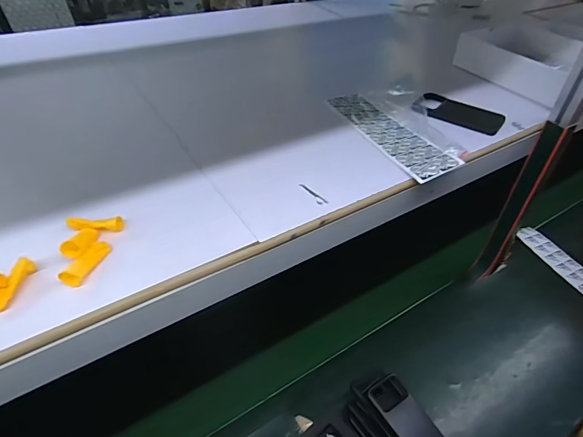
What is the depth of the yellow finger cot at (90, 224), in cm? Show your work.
Edge pixels: (65, 224), (125, 224)
Actual span: about 6.9 cm
Span in the image = 125 - 65 = 60 px
Focal length: about 370 px
Depth = focal length * actual span / span in the image = 370 * 6.9 / 60 = 42.5 cm
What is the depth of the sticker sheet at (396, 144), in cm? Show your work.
Edge pixels: (328, 100), (446, 173)
Actual span: about 23.7 cm
Span in the image = sqrt((446 - 328)^2 + (173 - 100)^2) = 139 px
Depth = focal length * actual span / span in the image = 370 * 23.7 / 139 = 63.1 cm
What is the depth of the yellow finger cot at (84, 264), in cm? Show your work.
Edge pixels: (106, 242), (65, 284)
Actual span: about 6.3 cm
Span in the image = sqrt((106 - 65)^2 + (284 - 242)^2) = 59 px
Depth = focal length * actual span / span in the image = 370 * 6.3 / 59 = 39.5 cm
